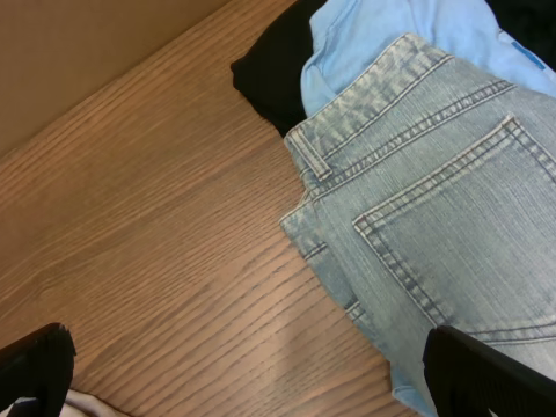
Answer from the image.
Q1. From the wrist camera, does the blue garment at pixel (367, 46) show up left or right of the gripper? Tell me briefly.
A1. Right for the blue garment at pixel (367, 46).

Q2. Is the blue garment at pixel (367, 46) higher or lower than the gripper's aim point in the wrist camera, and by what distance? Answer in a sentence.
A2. It's 6.3 cm up.

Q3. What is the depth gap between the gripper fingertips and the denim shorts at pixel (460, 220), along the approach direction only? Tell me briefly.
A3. 15.7 cm in the pointing direction.

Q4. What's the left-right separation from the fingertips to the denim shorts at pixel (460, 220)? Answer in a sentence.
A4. I'd say 14.3 cm right.

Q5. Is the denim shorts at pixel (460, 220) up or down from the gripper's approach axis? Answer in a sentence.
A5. Shift down.

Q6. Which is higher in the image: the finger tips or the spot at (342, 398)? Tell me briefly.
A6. The finger tips are higher in the image.

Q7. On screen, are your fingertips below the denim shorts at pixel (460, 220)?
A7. Yes.

